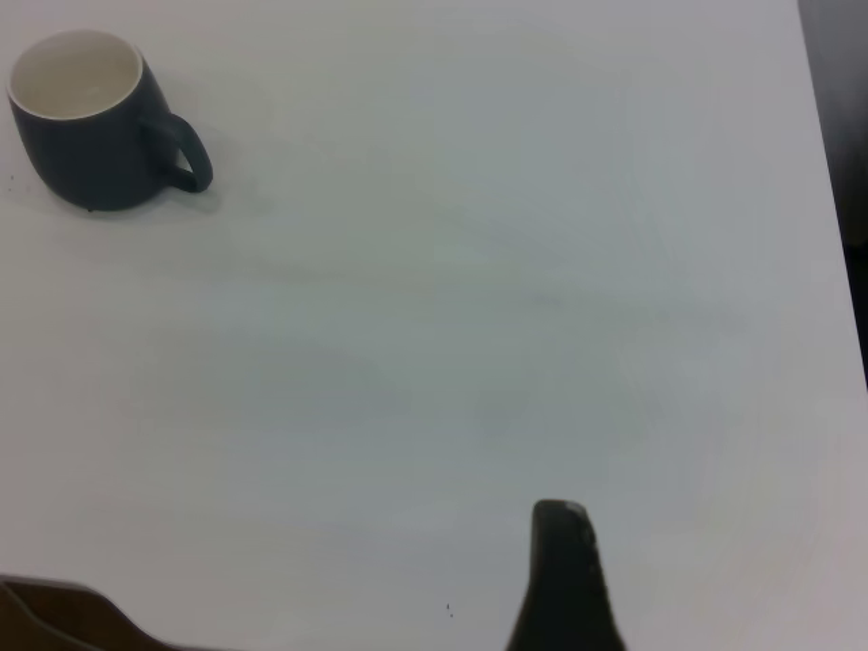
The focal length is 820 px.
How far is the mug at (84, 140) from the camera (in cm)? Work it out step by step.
True size: about 9.5 cm
Edges: (37, 172), (159, 90)
Size in pixels = sqrt((159 - 37)^2 + (172 - 90)^2) = 147 px
Depth = focal length * true size / size in pixels = 820 * 9.5 / 147 = 53.0 cm
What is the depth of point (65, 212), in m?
0.56
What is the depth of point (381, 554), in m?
0.46
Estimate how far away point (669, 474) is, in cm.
49.0
